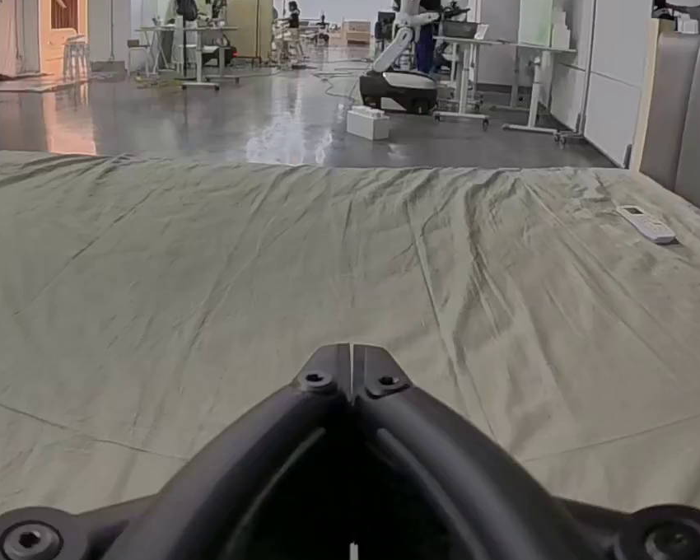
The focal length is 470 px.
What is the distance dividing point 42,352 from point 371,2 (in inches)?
295.23

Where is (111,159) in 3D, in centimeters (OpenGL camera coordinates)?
(-56.9, 25.8, -99.2)

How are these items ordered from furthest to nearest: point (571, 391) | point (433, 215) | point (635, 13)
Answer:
point (635, 13) > point (433, 215) > point (571, 391)

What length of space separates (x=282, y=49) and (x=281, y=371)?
280.14 inches

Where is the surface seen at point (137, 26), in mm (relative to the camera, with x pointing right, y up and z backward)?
(-3293, 3627, -5825)

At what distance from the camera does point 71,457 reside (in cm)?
32.4

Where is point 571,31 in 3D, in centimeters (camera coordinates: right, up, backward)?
(188.3, 196.0, -320.0)

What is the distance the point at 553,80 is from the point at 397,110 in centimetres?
152.1

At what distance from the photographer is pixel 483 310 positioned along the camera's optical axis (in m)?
0.541

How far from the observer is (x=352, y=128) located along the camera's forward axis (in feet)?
10.690

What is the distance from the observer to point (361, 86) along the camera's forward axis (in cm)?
397.5

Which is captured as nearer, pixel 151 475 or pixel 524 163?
pixel 151 475

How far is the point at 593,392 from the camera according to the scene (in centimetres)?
41.3

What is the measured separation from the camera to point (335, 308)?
1.778 feet

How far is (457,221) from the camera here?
0.763m

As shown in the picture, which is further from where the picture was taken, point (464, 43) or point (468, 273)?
point (464, 43)

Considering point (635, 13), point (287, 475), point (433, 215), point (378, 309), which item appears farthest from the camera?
point (635, 13)

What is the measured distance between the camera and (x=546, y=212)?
0.801m

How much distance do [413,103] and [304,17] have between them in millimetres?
3869

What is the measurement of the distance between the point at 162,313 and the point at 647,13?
275.8cm

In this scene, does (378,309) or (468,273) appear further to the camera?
(468,273)

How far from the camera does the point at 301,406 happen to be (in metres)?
0.092

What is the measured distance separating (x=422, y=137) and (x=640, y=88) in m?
1.602
